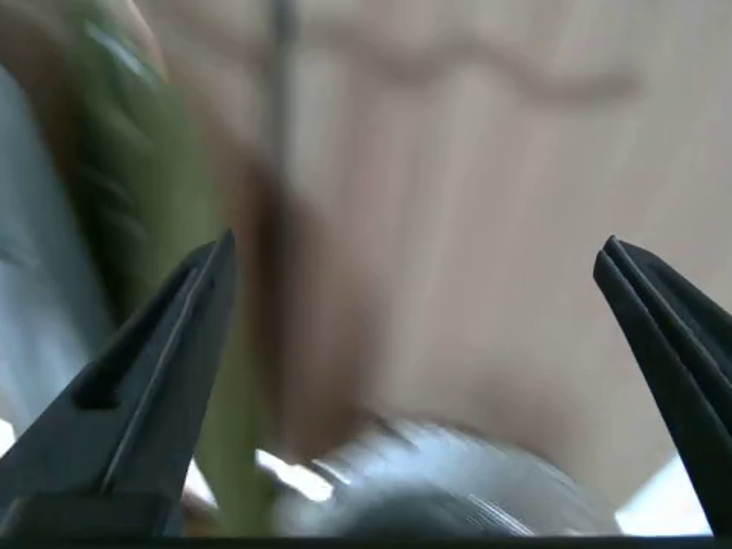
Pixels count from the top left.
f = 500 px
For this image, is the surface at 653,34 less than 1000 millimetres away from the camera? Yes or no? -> yes
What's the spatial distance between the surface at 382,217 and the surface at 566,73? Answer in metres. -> 0.294 metres
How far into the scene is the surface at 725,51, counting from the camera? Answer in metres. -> 0.535 metres
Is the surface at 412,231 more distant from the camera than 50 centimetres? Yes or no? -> yes
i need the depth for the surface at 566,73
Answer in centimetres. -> 57.1 centimetres
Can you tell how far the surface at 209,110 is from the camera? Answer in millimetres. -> 655 millimetres
